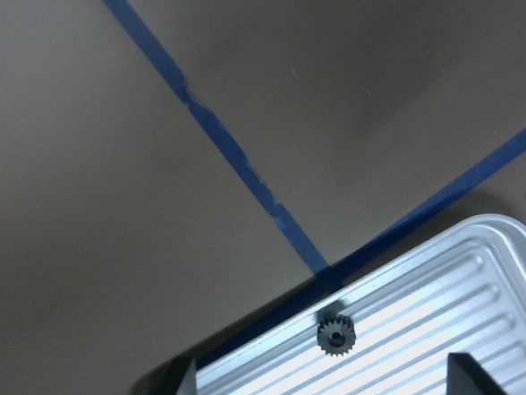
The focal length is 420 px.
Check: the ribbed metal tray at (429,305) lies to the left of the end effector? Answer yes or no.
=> No
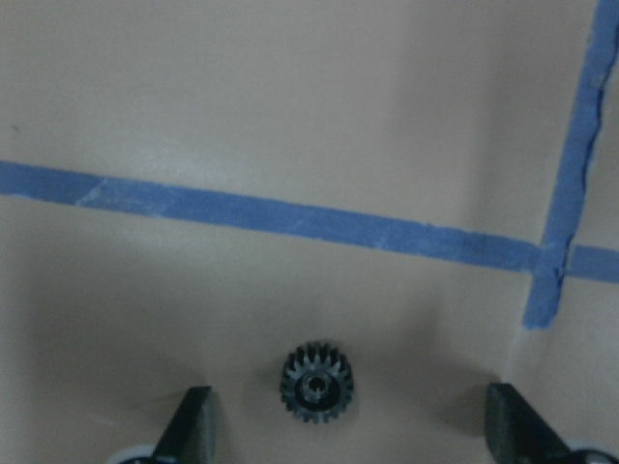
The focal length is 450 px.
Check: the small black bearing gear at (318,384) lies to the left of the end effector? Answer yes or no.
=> Yes
